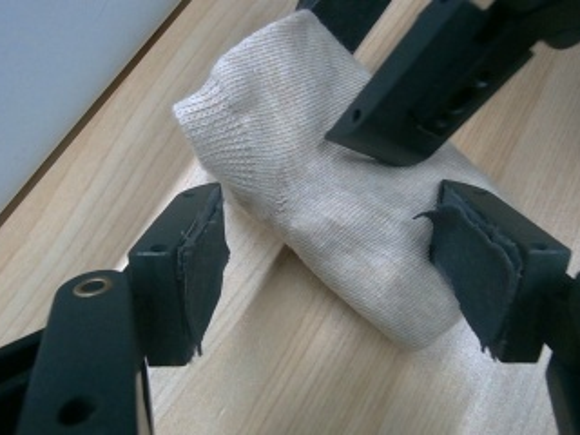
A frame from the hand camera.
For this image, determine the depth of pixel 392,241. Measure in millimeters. Approximately 90 millimeters.
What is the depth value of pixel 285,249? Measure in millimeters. 125 millimeters, roughly.
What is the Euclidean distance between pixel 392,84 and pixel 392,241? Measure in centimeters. Around 3.5 centimeters, point to point.
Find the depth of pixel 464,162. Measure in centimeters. 10.0 centimeters, roughly.
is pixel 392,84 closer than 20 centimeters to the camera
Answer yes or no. Yes.
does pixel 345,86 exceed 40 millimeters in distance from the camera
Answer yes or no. Yes.
